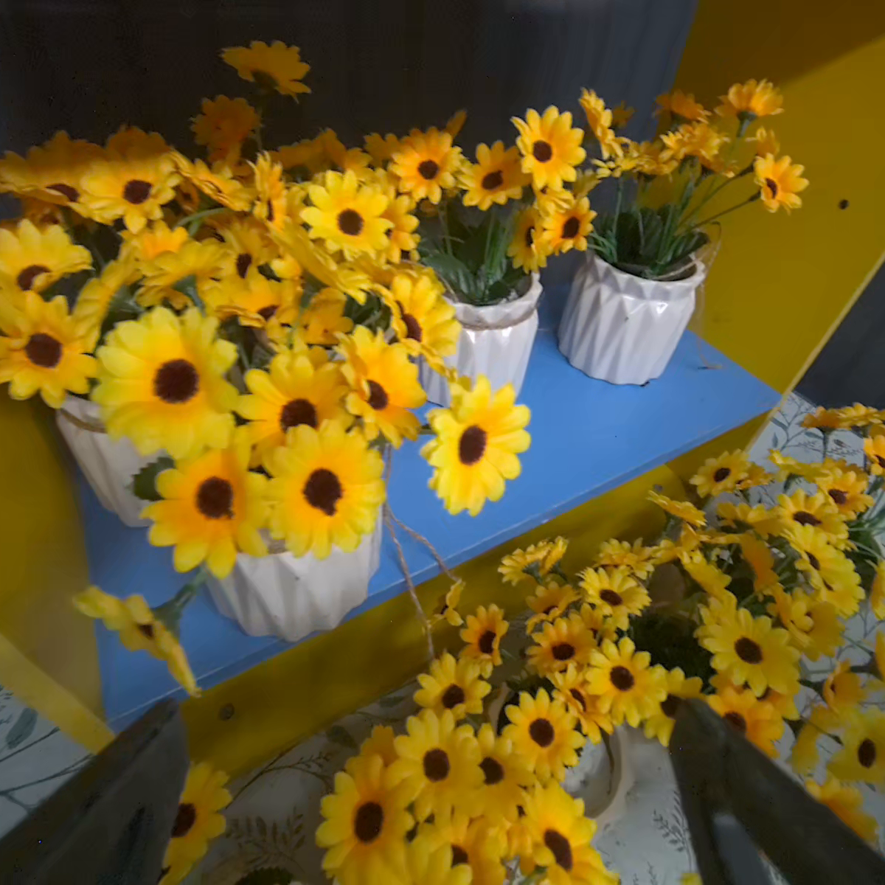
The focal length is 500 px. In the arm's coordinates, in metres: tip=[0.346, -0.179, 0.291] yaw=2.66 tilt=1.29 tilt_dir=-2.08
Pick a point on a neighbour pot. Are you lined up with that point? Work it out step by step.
Neighbour pot: at (286, 594)
Spot straight below the gripper: (405, 844)
Offset right in the picture ≈ -0.053 m
Offset up in the picture ≈ 0.077 m
Picture right, in the arm's axes = (cos(yaw), sin(yaw)) = (cos(2.66), sin(2.66)) = (-0.886, 0.463)
Picture up, in the arm's axes = (-sin(yaw), cos(yaw)) = (-0.463, -0.886)
Move = offset right · picture right + offset up · picture up = -0.053 · (-0.886, 0.463) + 0.077 · (-0.463, -0.886) = (0.011, -0.093) m
Goal = tip + move = (0.346, -0.179) + (0.011, -0.093) = (0.357, -0.272) m
Length of the move = √(0.011² + (-0.093)²) = 0.094 m
Lined up (within 0.02 m)? 0.094 ≥ 0.02, so no
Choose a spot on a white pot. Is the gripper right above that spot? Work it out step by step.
White pot: at (625, 315)
Spot straight below the gripper: (405, 844)
Offset right in the picture ≈ 0.148 m
Offset up in the picture ≈ 0.279 m
Picture right, in the arm's axes = (cos(yaw), sin(yaw)) = (cos(2.66), sin(2.66)) = (-0.886, 0.463)
Picture up, in the arm's axes = (-sin(yaw), cos(yaw)) = (-0.463, -0.886)
Move = offset right · picture right + offset up · picture up = 0.148 · (-0.886, 0.463) + 0.279 · (-0.463, -0.886) = (-0.260, -0.179) m
Goal = tip + move = (0.346, -0.179) + (-0.260, -0.179) = (0.086, -0.358) m
Length of the move = √((-0.260)² + (-0.179)²) = 0.316 m
Lined up (within 0.02 m)? 0.316 ≥ 0.02, so no
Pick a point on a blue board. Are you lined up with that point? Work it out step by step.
Blue board: at (605, 431)
Spot straight below the gripper: (405, 844)
Offset right in the picture ≈ 0.136 m
Offset up in the picture ≈ 0.224 m
Picture right, in the arm's axes = (cos(yaw), sin(yaw)) = (cos(2.66), sin(2.66)) = (-0.886, 0.463)
Picture up, in the arm's axes = (-sin(yaw), cos(yaw)) = (-0.463, -0.886)
Move = offset right · picture right + offset up · picture up = 0.136 · (-0.886, 0.463) + 0.224 · (-0.463, -0.886) = (-0.224, -0.135) m
Goal = tip + move = (0.346, -0.179) + (-0.224, -0.135) = (0.122, -0.314) m
Length of the move = √((-0.224)² + (-0.135)²) = 0.262 m
Lined up (within 0.02 m)? 0.262 ≥ 0.02, so no
